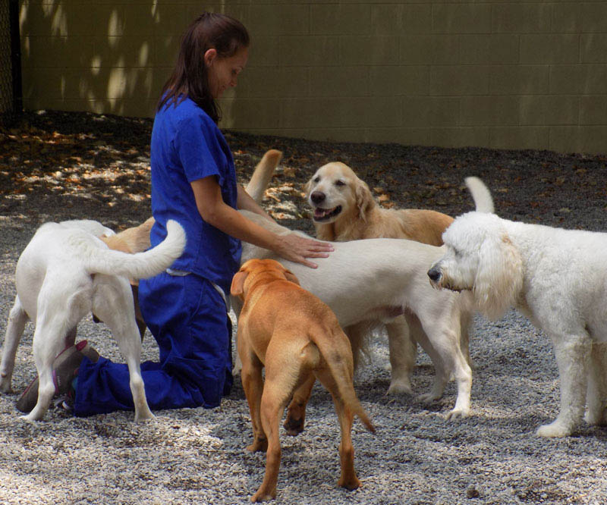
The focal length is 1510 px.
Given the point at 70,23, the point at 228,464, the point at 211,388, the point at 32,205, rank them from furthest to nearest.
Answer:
the point at 70,23
the point at 32,205
the point at 211,388
the point at 228,464

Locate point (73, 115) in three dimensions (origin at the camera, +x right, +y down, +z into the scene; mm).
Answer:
(-3722, -2221, 24562)

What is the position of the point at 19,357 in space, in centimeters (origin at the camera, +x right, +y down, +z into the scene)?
(-181, 67, 965)

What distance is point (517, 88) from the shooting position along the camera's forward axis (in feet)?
81.6

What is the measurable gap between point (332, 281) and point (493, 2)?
55.4 feet

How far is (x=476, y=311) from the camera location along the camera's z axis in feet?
28.1

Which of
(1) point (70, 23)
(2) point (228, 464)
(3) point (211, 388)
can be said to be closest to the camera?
(2) point (228, 464)

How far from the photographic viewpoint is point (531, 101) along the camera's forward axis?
2497 centimetres

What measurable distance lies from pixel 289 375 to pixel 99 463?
1.14 metres

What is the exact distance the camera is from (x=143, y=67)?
24266 mm

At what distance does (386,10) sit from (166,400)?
1725 cm

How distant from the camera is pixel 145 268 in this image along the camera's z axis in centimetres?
705

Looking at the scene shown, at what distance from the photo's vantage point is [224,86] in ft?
26.9

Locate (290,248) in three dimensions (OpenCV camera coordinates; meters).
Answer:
(-0.07, -0.02, 8.28)

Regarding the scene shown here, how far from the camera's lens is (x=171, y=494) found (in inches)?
235

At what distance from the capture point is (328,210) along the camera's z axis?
10844 mm

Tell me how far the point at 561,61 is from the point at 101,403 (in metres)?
18.4

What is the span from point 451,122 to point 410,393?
54.3 ft

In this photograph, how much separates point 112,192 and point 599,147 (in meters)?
8.85

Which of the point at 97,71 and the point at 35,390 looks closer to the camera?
the point at 35,390

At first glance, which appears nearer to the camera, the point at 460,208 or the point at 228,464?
the point at 228,464

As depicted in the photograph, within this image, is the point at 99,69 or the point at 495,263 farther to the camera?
the point at 99,69

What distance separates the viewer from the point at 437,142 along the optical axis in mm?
25203
